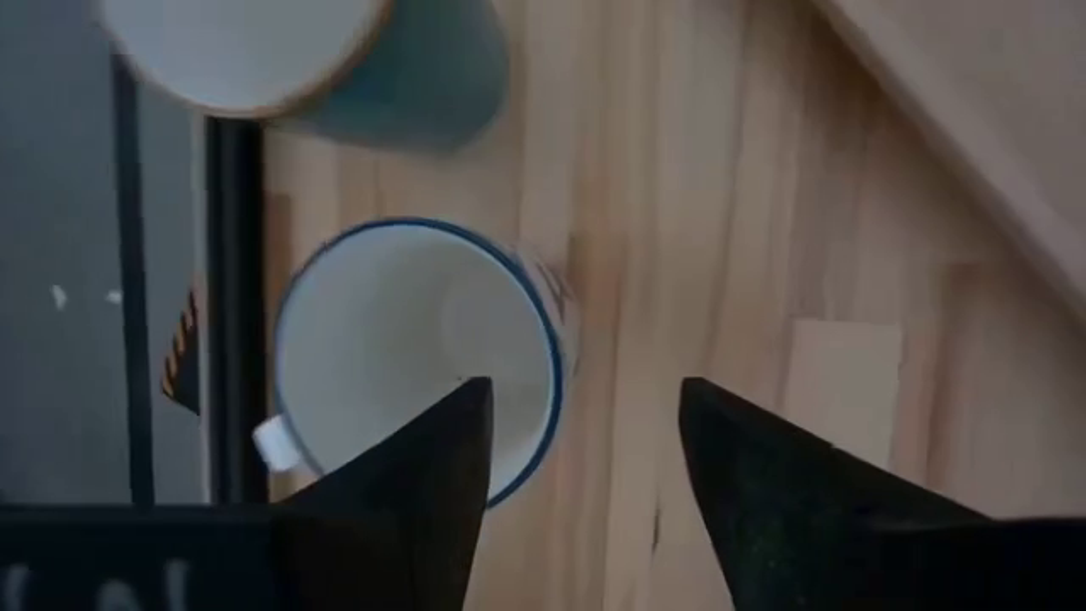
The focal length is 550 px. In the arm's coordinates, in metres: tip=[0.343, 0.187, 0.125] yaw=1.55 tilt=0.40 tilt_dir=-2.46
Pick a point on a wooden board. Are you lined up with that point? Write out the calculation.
Wooden board: pixel (974, 60)
Going straight down, the gripper lands at: (652, 344)
Offset right in the picture ≈ 0.095 m
Offset up in the picture ≈ 0.089 m
Picture right, in the arm's axes = (cos(yaw), sin(yaw)) = (cos(1.55), sin(1.55)) = (0.021, 1.000)
Picture up, in the arm's axes = (-sin(yaw), cos(yaw)) = (-1.000, 0.021)
Move = offset right × picture right + offset up × picture up = 0.095 × (0.021, 1.000) + 0.089 × (-1.000, 0.021) = (-0.087, 0.097) m
New position = tip + move = (0.343, 0.187) + (-0.087, 0.097) = (0.256, 0.284) m
Distance to move = √((-0.087)² + 0.097²) = 0.130 m
Lined up (within 0.02 m)? 0.130 ≥ 0.02, so no
